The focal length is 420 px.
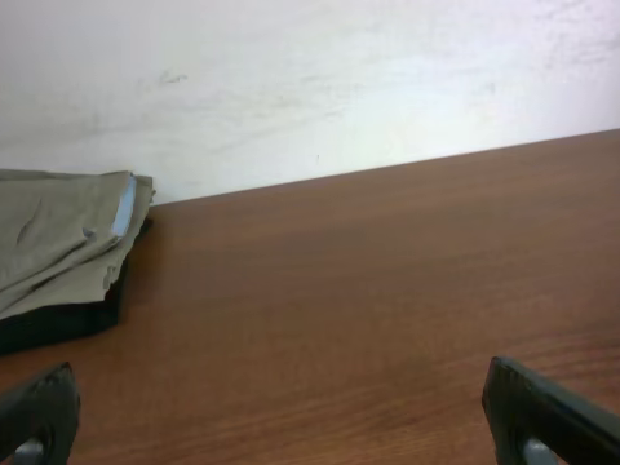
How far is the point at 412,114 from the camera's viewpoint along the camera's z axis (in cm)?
62.8

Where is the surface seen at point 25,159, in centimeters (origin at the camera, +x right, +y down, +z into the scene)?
(-39.1, -10.0, 54.9)

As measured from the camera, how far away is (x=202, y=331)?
0.371m

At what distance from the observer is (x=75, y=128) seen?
54.3 centimetres

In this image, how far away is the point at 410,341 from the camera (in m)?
0.343

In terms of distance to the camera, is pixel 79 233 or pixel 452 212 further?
pixel 452 212

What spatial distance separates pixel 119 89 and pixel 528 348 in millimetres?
538

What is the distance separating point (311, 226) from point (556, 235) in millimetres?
265

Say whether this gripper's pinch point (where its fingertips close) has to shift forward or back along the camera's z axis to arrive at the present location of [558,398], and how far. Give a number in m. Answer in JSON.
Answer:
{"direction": "back", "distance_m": 0.020}

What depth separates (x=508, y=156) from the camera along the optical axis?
2.134ft

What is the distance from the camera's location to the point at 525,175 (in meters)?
0.592

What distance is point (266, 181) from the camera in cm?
63.4

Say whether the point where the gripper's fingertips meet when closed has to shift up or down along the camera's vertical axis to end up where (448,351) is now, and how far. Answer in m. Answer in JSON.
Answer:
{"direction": "down", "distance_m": 0.059}

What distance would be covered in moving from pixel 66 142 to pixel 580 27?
2.419 ft

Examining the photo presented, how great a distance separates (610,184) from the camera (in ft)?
1.797

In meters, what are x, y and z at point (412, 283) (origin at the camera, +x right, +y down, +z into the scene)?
(0.097, 0.049, 0.407)

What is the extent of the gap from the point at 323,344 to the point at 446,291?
12.9cm

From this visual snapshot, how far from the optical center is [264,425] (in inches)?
11.24

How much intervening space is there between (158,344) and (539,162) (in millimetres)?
573

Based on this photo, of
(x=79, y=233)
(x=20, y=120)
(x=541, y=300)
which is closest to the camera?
(x=541, y=300)

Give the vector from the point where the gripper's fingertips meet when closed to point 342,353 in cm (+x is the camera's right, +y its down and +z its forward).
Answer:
(3.3, 6.3, 24.4)

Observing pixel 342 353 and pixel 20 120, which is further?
pixel 20 120

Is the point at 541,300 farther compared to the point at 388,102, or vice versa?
the point at 388,102

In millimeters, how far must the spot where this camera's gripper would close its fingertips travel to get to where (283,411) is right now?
219

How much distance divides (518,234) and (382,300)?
0.185 m

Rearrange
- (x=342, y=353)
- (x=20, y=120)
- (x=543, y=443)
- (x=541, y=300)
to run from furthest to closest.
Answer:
(x=20, y=120)
(x=541, y=300)
(x=342, y=353)
(x=543, y=443)

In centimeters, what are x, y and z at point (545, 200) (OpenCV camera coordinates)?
(28.6, -3.9, 52.6)
